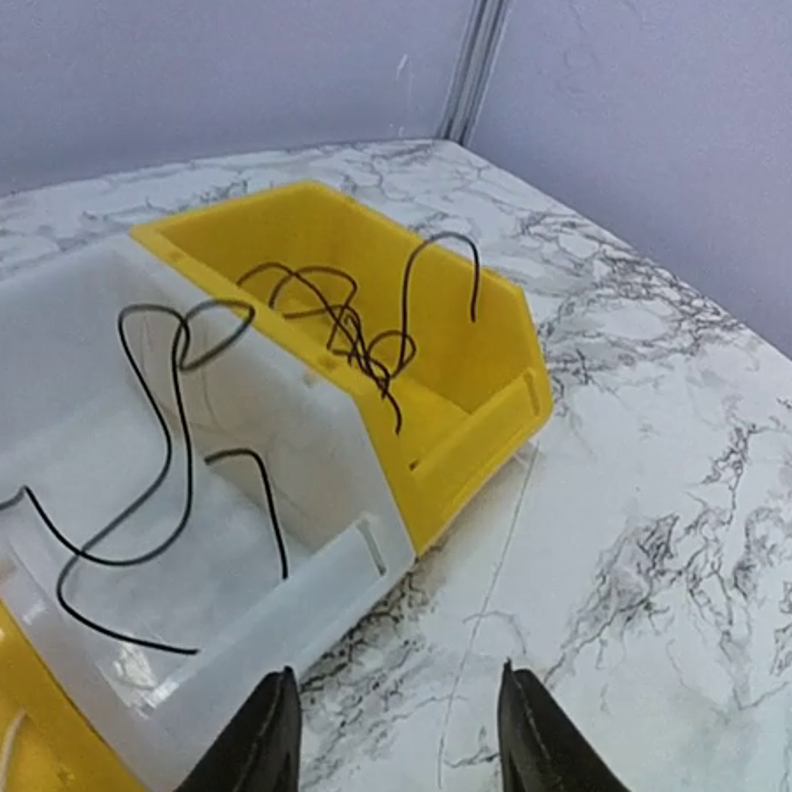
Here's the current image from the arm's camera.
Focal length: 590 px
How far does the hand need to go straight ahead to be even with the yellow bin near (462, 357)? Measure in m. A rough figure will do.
0.22
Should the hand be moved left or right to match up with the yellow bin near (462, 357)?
right
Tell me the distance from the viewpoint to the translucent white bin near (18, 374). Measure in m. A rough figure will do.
0.22
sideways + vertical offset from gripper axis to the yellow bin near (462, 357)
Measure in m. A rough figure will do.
0.03 to the right and 0.02 down
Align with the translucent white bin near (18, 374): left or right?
left
